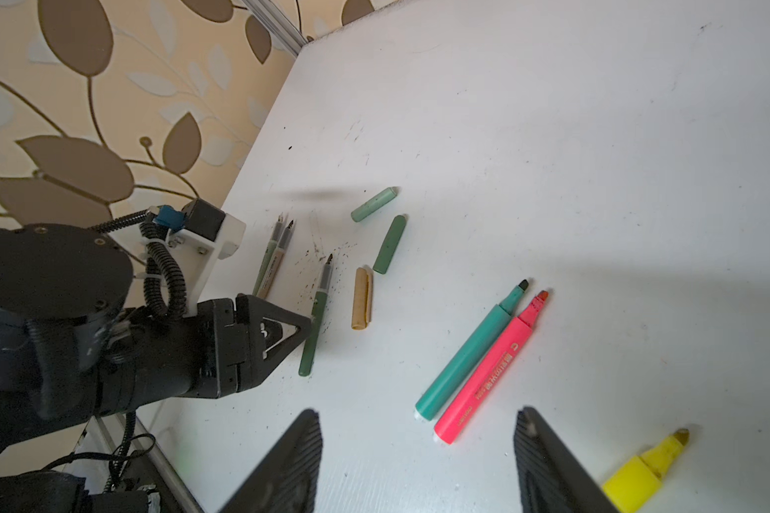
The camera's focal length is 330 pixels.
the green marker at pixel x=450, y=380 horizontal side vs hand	right
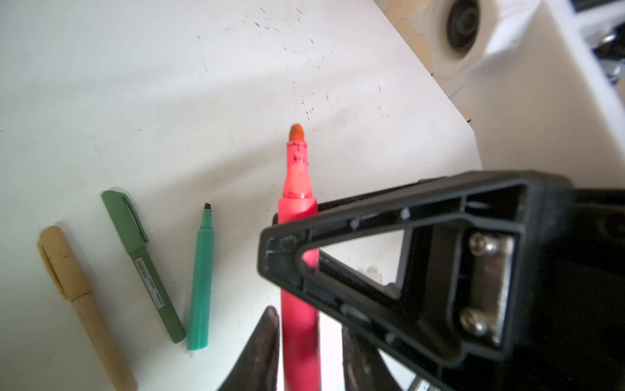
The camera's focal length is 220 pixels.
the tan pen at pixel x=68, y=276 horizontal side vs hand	left
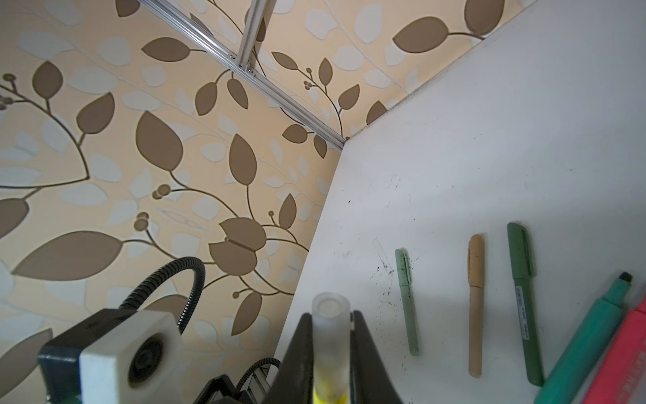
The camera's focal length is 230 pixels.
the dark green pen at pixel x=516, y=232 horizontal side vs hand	right
